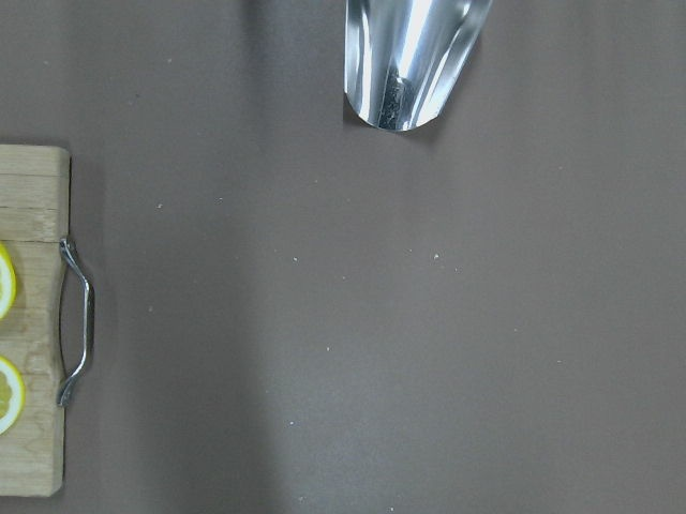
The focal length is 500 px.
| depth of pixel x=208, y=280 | 14 inches |
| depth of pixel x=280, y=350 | 14 inches |
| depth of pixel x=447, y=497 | 14 inches |
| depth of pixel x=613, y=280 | 15 inches |
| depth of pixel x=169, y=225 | 14 inches |
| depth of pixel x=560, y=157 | 14 inches |
